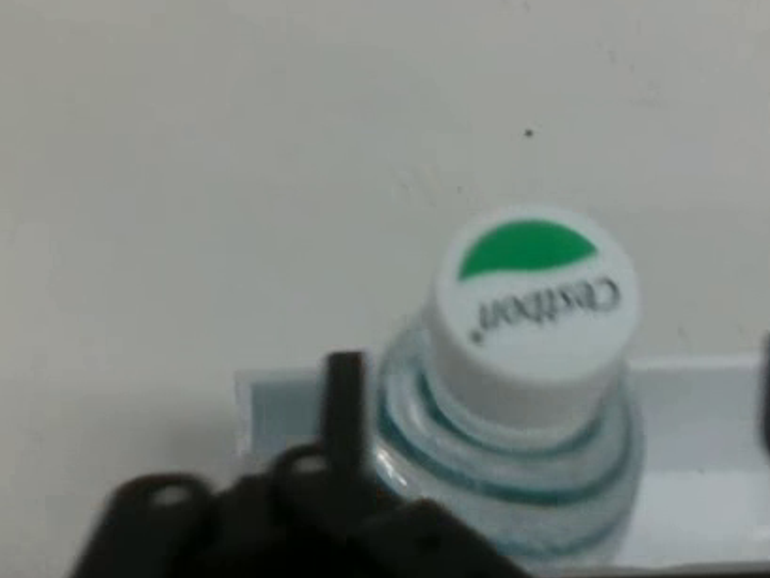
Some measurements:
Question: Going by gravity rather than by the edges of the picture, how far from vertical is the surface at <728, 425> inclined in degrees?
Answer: 0

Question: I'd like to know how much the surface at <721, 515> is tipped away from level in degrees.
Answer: 2

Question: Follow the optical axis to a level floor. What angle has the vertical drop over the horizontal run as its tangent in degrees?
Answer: 61

